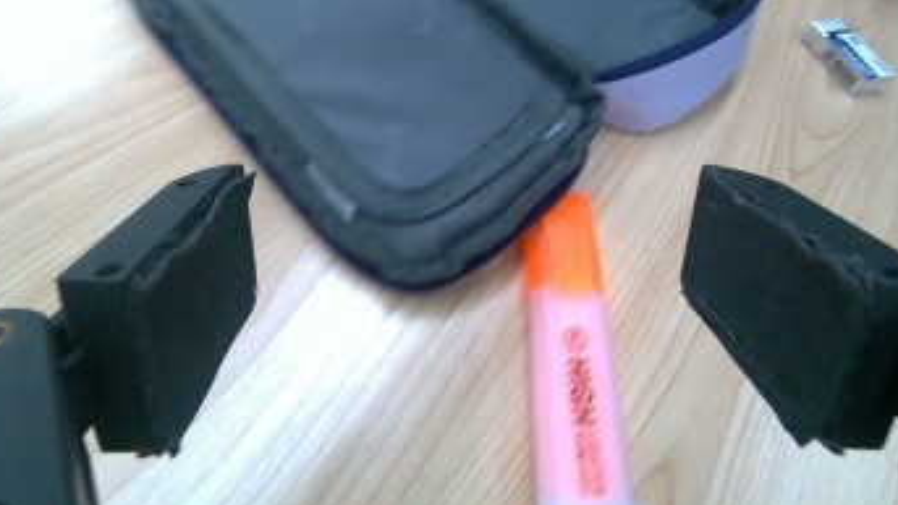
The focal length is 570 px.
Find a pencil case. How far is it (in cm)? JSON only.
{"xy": [386, 48], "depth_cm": 21.3}
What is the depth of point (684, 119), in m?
0.248
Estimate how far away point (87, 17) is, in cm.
24.4
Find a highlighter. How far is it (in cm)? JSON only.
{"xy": [574, 401], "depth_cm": 15.9}
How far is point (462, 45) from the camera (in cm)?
21.1
